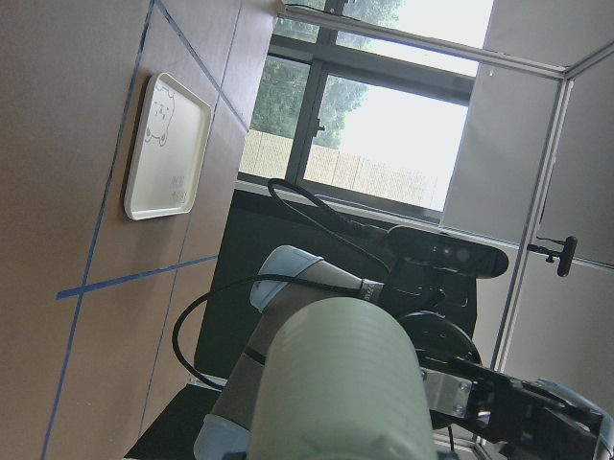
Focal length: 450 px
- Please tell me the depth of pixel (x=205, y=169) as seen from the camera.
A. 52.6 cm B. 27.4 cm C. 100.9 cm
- C. 100.9 cm
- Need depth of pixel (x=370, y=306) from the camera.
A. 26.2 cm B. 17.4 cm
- B. 17.4 cm
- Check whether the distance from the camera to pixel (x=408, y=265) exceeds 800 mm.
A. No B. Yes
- A. No
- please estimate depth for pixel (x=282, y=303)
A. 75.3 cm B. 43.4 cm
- B. 43.4 cm
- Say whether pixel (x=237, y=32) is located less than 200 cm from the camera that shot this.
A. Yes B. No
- A. Yes
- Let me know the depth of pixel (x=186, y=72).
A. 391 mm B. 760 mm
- B. 760 mm
